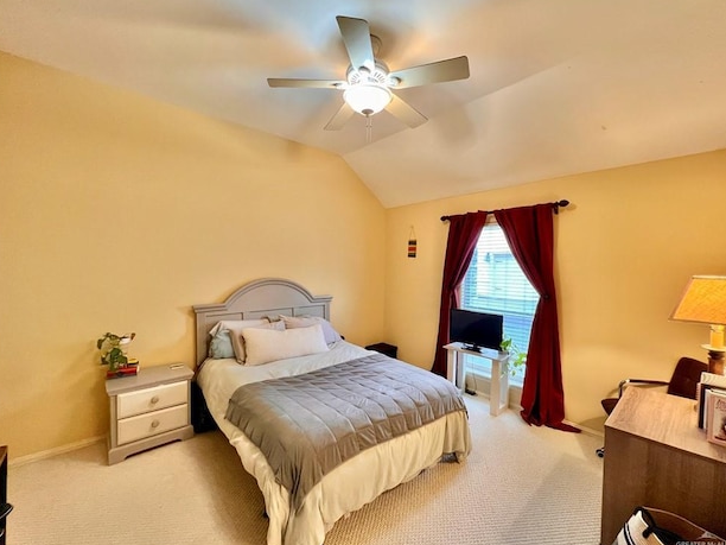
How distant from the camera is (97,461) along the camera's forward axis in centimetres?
233

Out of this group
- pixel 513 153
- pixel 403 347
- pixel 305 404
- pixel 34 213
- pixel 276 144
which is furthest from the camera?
pixel 403 347

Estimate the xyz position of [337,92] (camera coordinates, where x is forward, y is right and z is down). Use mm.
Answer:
(2547, -204, -1450)

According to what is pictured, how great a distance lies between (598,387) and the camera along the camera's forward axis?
2.76 metres

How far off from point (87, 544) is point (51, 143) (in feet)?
8.72

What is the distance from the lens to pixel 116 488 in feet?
6.74

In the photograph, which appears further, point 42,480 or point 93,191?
point 93,191

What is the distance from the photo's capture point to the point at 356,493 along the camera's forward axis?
5.66 feet

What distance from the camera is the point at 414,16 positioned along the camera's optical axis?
1.73m

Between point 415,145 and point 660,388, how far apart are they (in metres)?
2.94

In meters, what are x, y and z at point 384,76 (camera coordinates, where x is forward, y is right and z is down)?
(1.76, 0.12, -1.09)

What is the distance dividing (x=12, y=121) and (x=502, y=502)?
4201 millimetres

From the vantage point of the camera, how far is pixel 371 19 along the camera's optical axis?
5.79ft

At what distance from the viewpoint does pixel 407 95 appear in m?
2.51

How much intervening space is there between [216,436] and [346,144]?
3.21m

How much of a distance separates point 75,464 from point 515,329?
3.97m

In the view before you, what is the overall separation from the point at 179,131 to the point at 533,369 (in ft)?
13.2

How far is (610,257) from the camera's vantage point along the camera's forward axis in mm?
2680

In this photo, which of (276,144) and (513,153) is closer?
(513,153)

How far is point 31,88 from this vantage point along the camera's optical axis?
2287 mm

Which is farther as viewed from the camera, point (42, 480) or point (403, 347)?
point (403, 347)

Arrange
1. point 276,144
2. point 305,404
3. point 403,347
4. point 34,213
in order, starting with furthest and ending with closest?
point 403,347
point 276,144
point 34,213
point 305,404

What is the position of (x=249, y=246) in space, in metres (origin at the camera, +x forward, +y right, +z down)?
(3.36, -1.21, -0.28)
